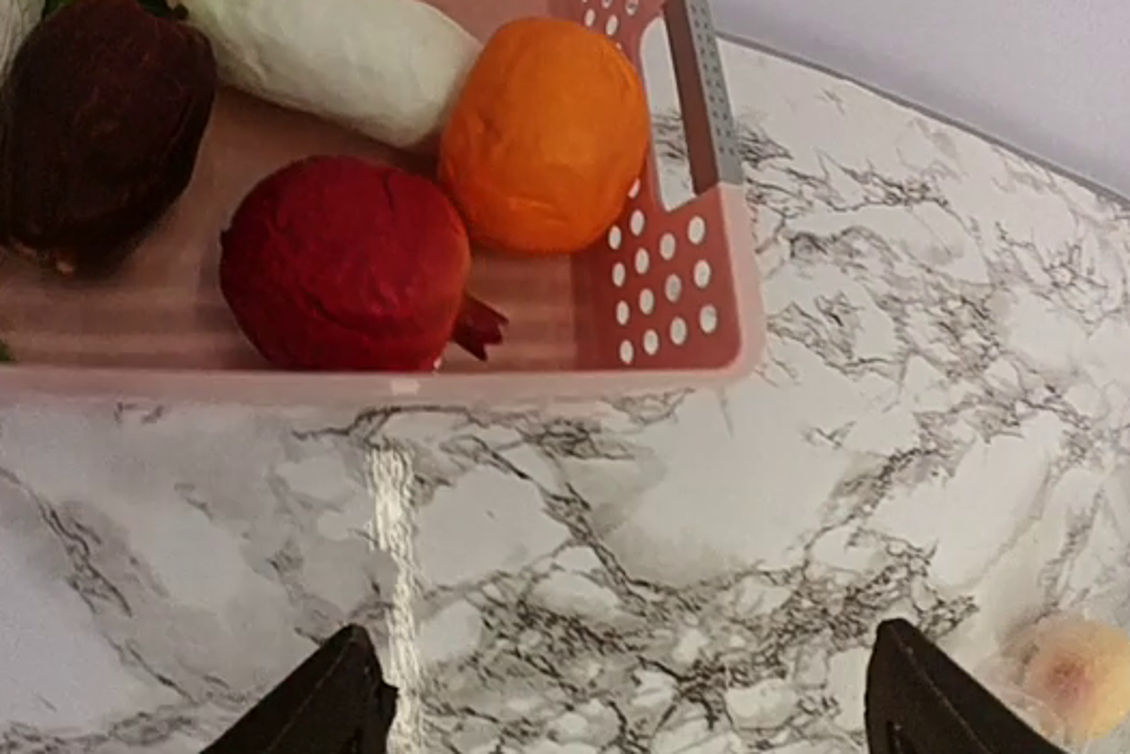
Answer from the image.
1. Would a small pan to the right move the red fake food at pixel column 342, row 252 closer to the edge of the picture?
yes
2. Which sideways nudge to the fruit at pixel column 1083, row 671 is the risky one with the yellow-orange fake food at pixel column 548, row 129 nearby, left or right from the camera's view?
left
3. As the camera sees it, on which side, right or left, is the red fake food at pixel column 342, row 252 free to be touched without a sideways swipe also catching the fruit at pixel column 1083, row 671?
left
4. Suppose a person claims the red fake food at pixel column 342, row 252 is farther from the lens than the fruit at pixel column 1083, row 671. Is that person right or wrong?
wrong
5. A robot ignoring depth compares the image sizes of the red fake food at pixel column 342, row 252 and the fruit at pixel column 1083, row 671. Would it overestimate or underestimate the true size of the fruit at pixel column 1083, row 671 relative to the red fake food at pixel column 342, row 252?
underestimate
